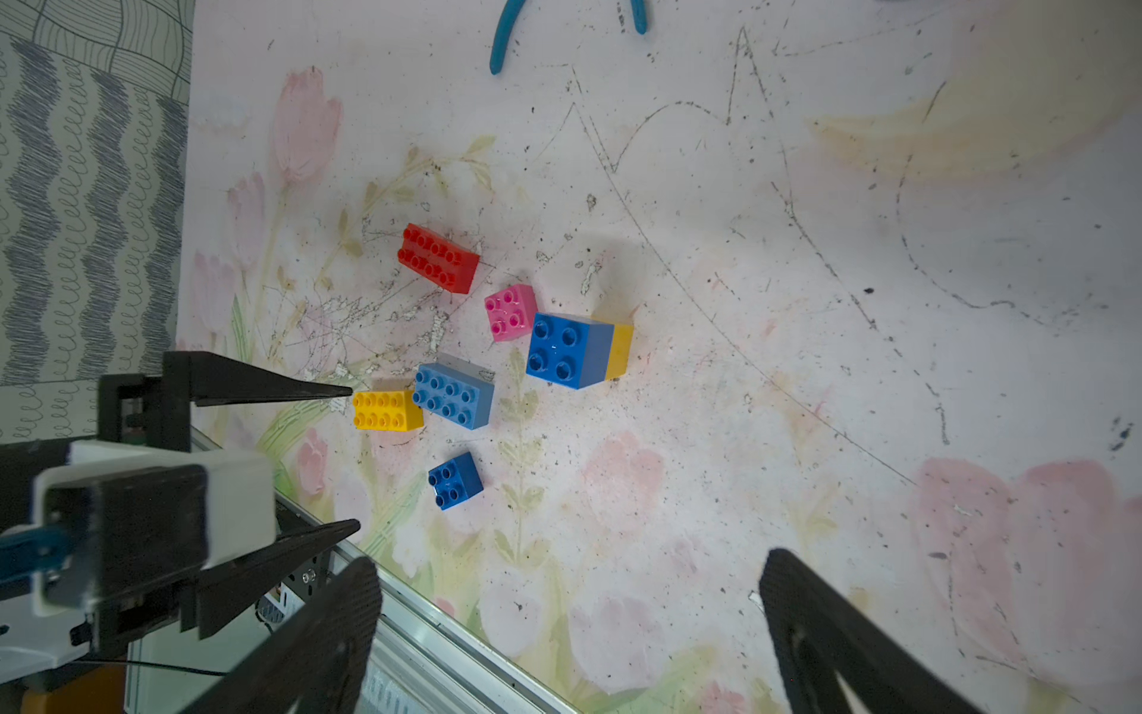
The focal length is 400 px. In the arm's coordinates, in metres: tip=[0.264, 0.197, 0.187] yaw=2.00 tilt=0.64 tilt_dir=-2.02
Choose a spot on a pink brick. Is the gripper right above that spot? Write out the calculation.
Pink brick: pixel (509, 306)
Where the gripper would land: (685, 439)
Offset right in the image ≈ -0.118 m
Offset up in the image ≈ 0.081 m
Image right, in the arm's axes = (cos(yaw), sin(yaw)) = (cos(2.00), sin(2.00)) = (-0.416, 0.909)
Image up, in the arm's axes = (-sin(yaw), cos(yaw)) = (-0.909, -0.416)
Move = offset right × image right + offset up × image up = -0.118 × (-0.416, 0.909) + 0.081 × (-0.909, -0.416) = (-0.025, -0.141) m
Target = tip + move = (0.264, 0.197) + (-0.025, -0.141) = (0.239, 0.056) m
Distance to move = √((-0.025)² + (-0.141)²) = 0.143 m
Lined up (within 0.02 m)? 0.143 ≥ 0.02, so no
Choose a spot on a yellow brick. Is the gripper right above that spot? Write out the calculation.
Yellow brick: pixel (624, 331)
Where the gripper would land: (685, 439)
Offset right in the image ≈ -0.035 m
Offset up in the image ≈ 0.063 m
Image right, in the arm's axes = (cos(yaw), sin(yaw)) = (cos(2.00), sin(2.00)) = (-0.416, 0.909)
Image up, in the arm's axes = (-sin(yaw), cos(yaw)) = (-0.909, -0.416)
Move = offset right × image right + offset up × image up = -0.035 × (-0.416, 0.909) + 0.063 × (-0.909, -0.416) = (-0.043, -0.058) m
Target = tip + move = (0.264, 0.197) + (-0.043, -0.058) = (0.221, 0.139) m
Distance to move = √((-0.043)² + (-0.058)²) = 0.072 m
Lined up (within 0.02 m)? 0.072 ≥ 0.02, so no
